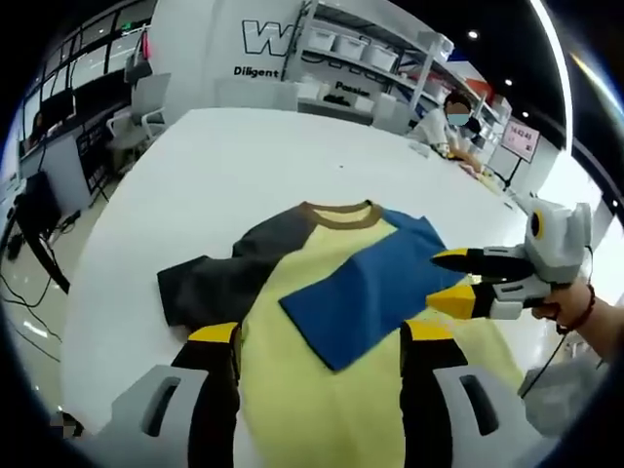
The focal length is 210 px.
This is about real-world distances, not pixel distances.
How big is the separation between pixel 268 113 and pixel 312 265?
2.567ft

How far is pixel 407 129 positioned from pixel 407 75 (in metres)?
0.78

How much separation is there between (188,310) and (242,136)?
1.644 feet

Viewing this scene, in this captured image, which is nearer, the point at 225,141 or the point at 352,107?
the point at 225,141

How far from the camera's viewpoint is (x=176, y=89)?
141.3 centimetres

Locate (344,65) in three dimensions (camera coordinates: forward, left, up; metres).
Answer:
(2.026, -0.357, 2.193)

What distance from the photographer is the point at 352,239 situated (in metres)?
0.29

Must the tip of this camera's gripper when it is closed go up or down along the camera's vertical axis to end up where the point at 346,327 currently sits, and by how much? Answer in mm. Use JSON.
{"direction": "down", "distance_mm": 41}

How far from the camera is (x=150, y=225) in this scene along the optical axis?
21.7 centimetres

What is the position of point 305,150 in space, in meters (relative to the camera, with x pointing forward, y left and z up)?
(0.504, 0.030, 0.215)

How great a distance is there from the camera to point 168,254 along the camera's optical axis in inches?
7.78

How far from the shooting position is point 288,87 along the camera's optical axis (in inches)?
33.32

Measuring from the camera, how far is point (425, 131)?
1303 millimetres

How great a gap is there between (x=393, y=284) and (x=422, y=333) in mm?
167

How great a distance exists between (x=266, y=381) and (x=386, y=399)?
0.11m

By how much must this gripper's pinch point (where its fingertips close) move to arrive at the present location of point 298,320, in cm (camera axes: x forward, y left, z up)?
(5.9, 1.5, -3.1)

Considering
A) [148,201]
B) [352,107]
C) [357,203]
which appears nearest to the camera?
[148,201]

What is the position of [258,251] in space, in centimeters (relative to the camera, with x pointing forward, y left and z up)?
(20.4, 5.9, -1.7)

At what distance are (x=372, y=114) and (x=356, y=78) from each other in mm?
759

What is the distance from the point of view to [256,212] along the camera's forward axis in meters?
0.29

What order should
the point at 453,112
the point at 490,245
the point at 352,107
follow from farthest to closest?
the point at 352,107, the point at 453,112, the point at 490,245

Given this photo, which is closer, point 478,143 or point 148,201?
point 148,201

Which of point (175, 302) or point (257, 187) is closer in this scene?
point (175, 302)

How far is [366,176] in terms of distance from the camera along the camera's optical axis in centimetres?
46.9

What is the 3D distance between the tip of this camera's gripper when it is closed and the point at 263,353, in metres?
0.07

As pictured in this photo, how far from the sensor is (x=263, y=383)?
0.437 feet

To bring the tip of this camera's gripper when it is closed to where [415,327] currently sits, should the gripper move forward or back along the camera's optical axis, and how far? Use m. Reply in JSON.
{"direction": "back", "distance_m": 0.033}
